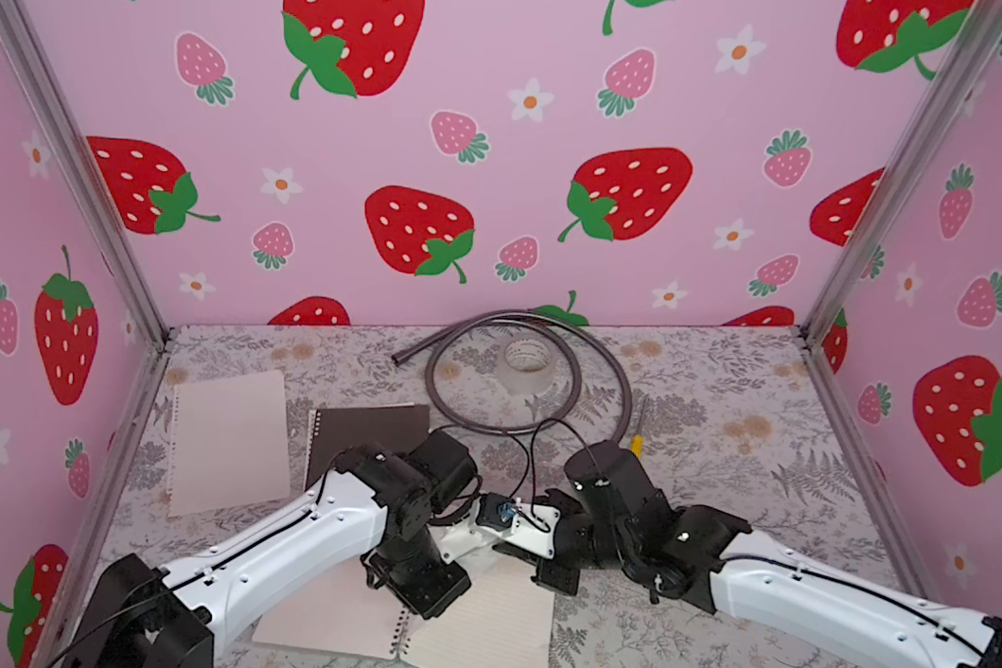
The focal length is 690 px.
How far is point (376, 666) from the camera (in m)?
0.870
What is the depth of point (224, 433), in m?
1.099
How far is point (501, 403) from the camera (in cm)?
114.2
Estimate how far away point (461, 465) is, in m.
0.700
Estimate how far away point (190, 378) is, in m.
1.173
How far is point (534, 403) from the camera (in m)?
1.138
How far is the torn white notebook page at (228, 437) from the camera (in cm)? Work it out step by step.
Edges: (171, 439), (286, 435)
Actual size ≈ 18.0 cm
Size in pixels = √((286 − 171)² + (439 − 435)²) = 115 px
Distance = focal length × actual size / size in pixels = 690 × 18.0 / 115 = 108.0 cm
